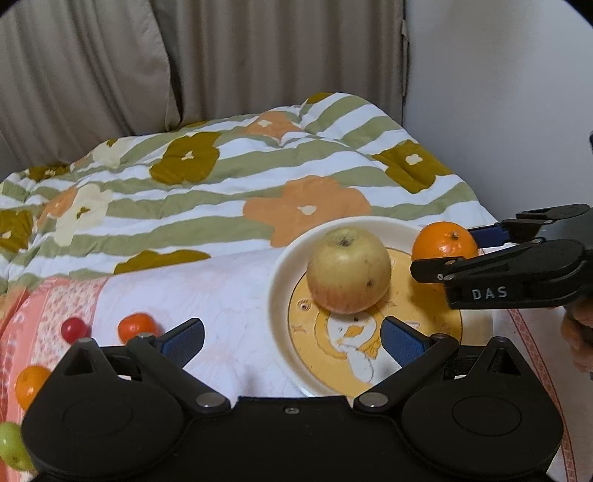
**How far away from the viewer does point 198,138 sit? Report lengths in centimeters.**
82.2 cm.

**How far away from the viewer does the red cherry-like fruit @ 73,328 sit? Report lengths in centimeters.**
21.6 cm.

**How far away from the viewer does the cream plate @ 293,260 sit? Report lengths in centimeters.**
25.3 cm.

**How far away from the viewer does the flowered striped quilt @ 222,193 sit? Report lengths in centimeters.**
68.4 cm.

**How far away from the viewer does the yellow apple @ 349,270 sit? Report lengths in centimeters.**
20.0 cm.

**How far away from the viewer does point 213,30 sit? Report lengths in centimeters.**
79.8 cm.

